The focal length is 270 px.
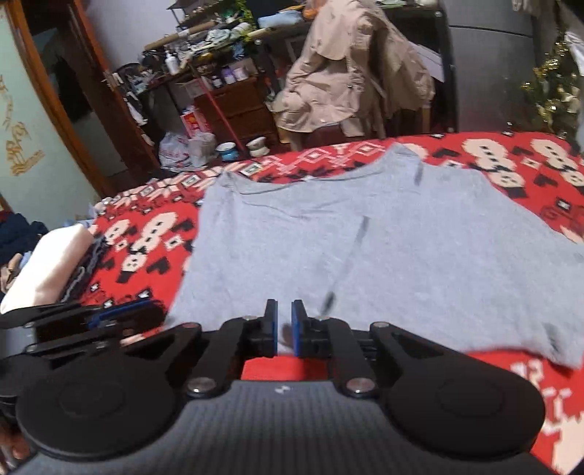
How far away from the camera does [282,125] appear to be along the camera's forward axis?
2.843 feet

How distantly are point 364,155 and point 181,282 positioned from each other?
11.65 inches

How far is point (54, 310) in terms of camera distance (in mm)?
149

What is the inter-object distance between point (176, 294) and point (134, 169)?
8.917ft

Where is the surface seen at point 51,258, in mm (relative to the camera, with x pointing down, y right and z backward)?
(29, -362, -315)

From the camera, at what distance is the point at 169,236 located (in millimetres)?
367

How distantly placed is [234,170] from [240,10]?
1650mm

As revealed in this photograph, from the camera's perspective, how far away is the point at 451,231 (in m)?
0.208

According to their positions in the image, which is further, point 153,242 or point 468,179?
point 153,242

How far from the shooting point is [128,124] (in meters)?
1.790

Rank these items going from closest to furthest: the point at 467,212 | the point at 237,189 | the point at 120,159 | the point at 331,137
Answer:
the point at 467,212, the point at 237,189, the point at 331,137, the point at 120,159

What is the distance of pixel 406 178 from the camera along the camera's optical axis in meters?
0.273

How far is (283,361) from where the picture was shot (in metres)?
0.188

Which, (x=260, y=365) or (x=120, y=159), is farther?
(x=120, y=159)

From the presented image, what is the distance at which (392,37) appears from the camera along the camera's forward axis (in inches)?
24.31

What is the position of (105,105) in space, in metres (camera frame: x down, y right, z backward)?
(-1.356, -1.762, -2.062)

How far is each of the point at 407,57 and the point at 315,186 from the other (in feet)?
2.549

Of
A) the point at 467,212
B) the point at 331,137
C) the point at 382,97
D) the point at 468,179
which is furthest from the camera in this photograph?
the point at 331,137

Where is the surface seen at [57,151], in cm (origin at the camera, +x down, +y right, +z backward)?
(-58.5, -146.8, -126.2)

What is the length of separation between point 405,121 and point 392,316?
143.4 centimetres

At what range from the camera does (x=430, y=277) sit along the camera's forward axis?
0.189m

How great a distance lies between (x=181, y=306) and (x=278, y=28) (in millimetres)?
1399

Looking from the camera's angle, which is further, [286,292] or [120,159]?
[120,159]
